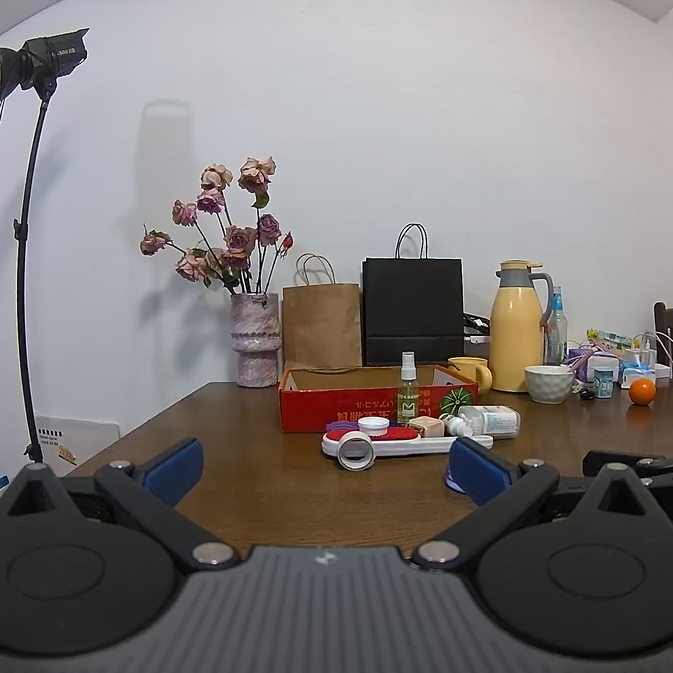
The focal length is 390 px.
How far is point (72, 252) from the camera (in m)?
1.067
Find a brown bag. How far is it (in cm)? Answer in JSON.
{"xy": [319, 316], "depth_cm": 101.0}
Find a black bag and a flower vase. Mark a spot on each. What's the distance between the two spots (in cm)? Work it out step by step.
Black bag: at (411, 300), depth ≈ 95.4 cm
Flower vase: at (256, 325), depth ≈ 95.4 cm
Difference across the image ≈ 39.4 cm
Depth difference = 95.4 − 95.4 = 0.0 cm
Straight-line distance = √(difference across the image² + depth difference²) = √(39.4² + 0.0²) = 39.4 cm
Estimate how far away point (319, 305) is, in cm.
101.3
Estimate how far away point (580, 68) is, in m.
0.972
